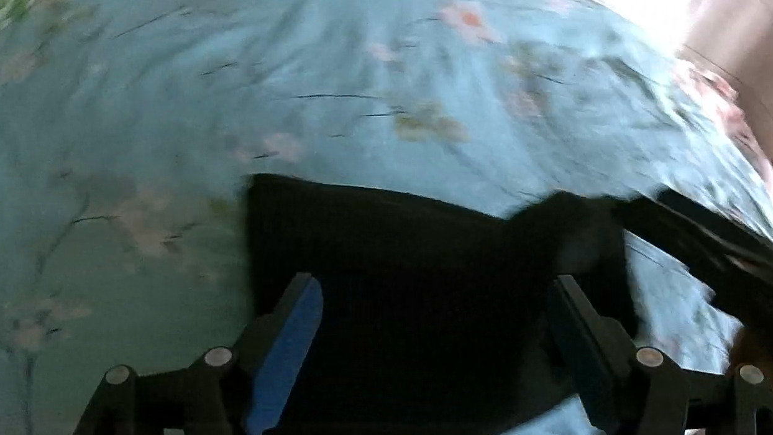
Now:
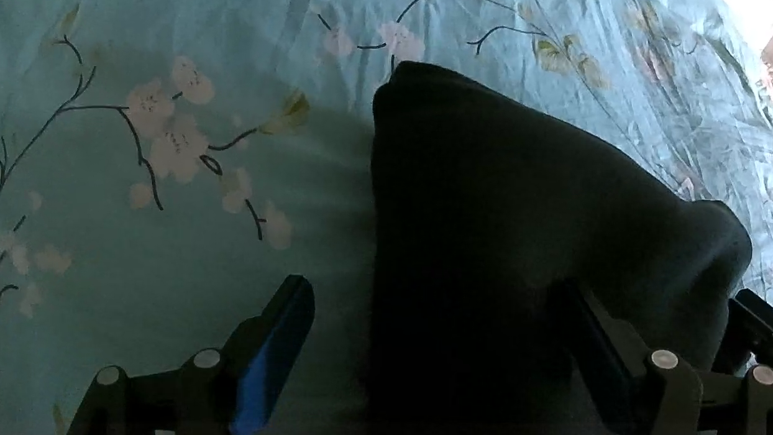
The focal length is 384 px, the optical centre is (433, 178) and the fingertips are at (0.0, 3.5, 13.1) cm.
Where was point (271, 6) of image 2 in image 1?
[195, 136]
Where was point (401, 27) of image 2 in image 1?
[286, 134]
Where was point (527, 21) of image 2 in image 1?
[388, 104]
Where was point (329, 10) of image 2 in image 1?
[233, 134]
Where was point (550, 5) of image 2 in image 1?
[413, 82]
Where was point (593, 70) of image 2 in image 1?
[450, 129]
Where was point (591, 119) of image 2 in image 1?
[444, 171]
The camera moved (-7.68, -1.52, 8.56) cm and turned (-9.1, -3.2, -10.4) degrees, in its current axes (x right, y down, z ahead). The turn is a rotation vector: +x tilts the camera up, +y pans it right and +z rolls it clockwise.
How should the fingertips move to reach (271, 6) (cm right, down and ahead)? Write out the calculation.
Match in image 1: (195, 136)
Lens distortion: too large to triangulate
Estimated depth ~ 18.6 cm
Right of the camera ~ -9.1 cm
Down from the camera ~ -9.6 cm
From the fingertips = (right, down, depth) - fingertips = (-9.1, -9.6, 18.6) - (0.0, 3.5, 13.1) = (-9.1, -13.1, 5.5) cm
Between the fingers? no
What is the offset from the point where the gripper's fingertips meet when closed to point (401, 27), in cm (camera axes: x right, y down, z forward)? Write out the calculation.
Match in image 1: (286, 134)
Lens distortion: too large to triangulate
Estimated depth ~ 21.9 cm
Right of the camera ~ -1.9 cm
Down from the camera ~ -9.2 cm
From the fingertips = (right, down, depth) - fingertips = (-1.9, -9.2, 21.9) - (0.0, 3.5, 13.1) = (-1.9, -12.7, 8.8) cm
Between the fingers? no
